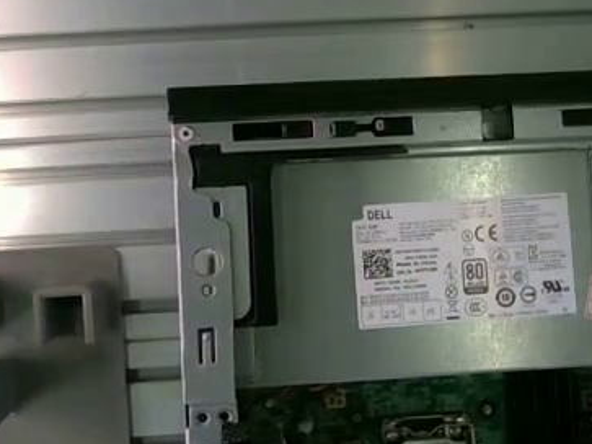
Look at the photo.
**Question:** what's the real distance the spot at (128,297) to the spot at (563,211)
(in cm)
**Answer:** ~23.6 centimetres

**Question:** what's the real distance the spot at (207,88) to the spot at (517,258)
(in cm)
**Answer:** ~12.2 centimetres

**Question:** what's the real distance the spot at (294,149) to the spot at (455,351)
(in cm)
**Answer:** ~9.0 centimetres

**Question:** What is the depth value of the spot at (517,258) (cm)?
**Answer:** ~23.5 centimetres

